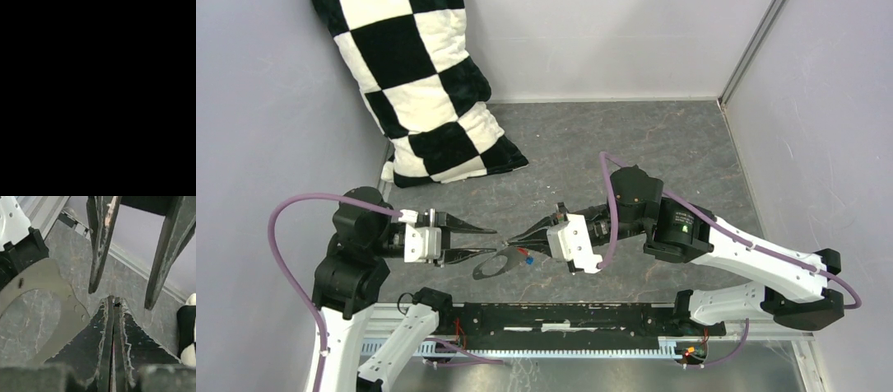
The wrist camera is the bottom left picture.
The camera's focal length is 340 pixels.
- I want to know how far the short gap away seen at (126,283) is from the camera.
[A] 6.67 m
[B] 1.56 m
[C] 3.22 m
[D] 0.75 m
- [D] 0.75 m
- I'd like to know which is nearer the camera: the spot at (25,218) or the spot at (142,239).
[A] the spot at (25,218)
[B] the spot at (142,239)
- [A] the spot at (25,218)
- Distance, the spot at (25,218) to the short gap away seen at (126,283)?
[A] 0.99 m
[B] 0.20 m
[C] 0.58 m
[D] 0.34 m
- [D] 0.34 m
